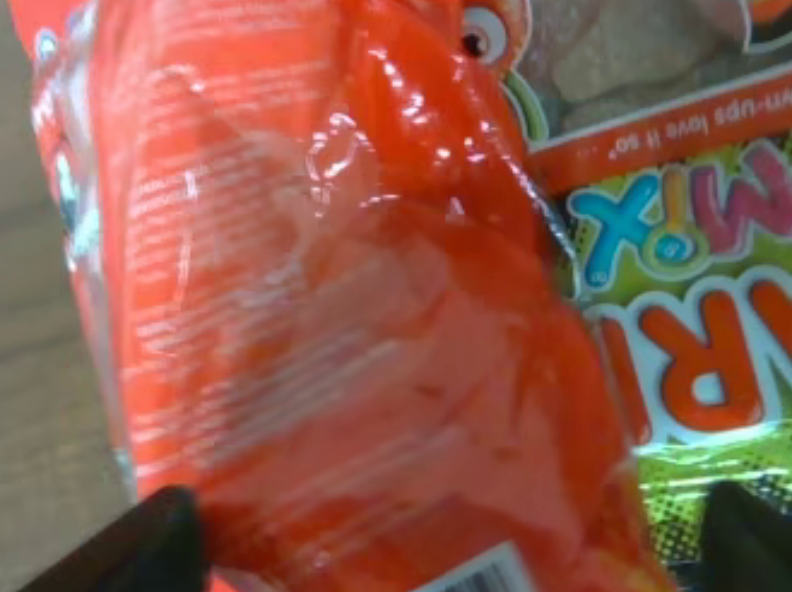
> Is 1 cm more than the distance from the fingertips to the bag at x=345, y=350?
No
